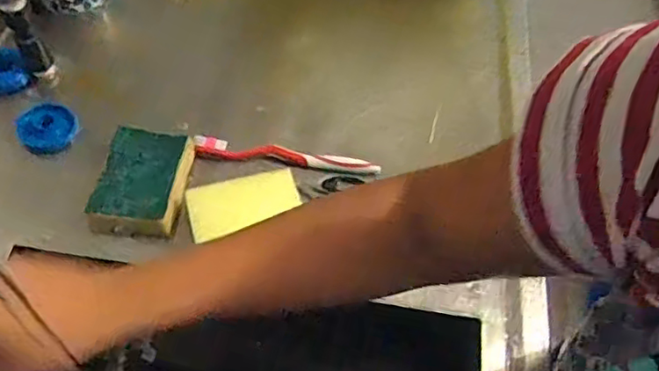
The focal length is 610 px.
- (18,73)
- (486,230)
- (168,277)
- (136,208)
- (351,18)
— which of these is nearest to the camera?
(486,230)

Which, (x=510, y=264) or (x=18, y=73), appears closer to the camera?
(x=510, y=264)

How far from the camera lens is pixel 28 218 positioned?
568mm

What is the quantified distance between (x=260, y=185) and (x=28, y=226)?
0.215 meters

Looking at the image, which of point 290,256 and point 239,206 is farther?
point 239,206

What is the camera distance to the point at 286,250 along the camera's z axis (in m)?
0.397

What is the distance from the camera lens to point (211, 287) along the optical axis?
397 mm

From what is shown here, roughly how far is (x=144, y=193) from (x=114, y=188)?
27 millimetres

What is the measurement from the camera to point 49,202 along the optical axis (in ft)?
1.946

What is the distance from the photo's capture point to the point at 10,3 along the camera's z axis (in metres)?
0.567

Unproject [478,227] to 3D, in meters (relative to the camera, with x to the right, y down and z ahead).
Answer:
(0.090, 0.025, 0.369)

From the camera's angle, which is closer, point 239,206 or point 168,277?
point 168,277

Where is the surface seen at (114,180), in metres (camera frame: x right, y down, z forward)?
(-0.197, -0.004, 0.562)

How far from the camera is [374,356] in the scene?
28.58 inches

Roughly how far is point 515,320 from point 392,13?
0.420m

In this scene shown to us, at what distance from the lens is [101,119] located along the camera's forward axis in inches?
25.83

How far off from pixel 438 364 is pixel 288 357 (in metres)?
0.178

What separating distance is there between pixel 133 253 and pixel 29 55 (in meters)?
0.252

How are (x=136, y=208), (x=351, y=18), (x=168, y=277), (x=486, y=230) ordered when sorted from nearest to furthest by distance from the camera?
(x=486, y=230) < (x=168, y=277) < (x=136, y=208) < (x=351, y=18)

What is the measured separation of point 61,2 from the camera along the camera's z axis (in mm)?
692

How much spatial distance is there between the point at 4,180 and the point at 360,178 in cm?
34.4

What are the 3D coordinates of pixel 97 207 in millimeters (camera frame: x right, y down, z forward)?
(-208, 19, 548)

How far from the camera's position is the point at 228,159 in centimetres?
60.6
